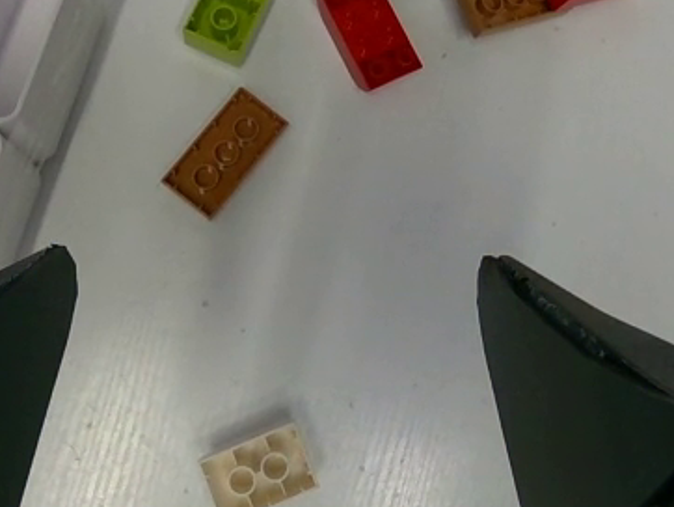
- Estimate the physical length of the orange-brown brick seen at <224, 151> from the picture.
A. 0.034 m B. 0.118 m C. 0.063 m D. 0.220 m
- C.
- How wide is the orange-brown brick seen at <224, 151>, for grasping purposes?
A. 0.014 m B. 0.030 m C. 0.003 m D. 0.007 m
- B.
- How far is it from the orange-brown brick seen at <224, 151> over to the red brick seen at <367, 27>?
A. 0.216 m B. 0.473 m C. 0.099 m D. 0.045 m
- C.
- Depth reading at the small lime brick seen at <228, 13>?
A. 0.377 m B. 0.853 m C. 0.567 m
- A.
